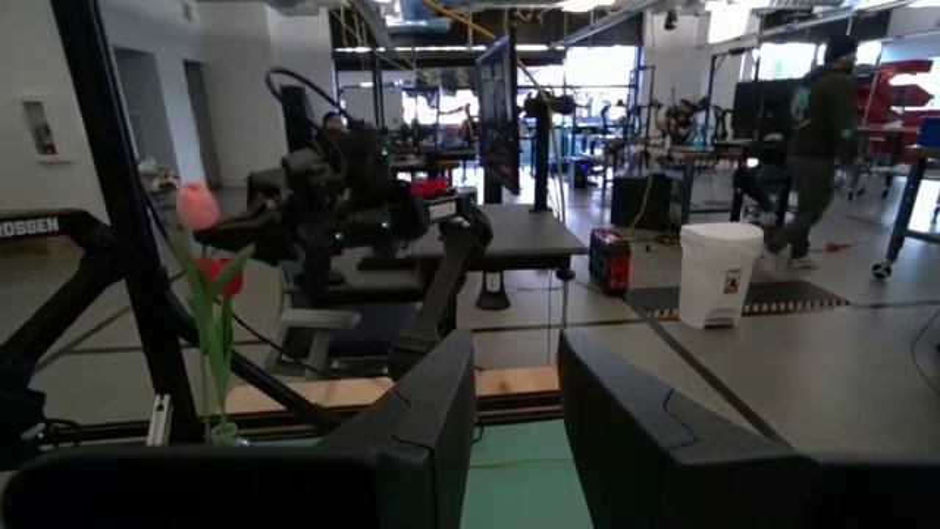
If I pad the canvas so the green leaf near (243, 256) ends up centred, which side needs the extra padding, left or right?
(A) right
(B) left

B

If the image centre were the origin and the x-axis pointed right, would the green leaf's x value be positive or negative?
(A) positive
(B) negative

B

